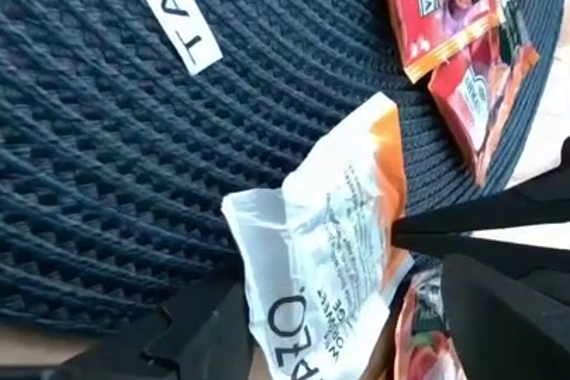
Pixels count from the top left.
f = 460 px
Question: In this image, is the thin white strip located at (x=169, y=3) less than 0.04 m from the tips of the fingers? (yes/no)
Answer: No.

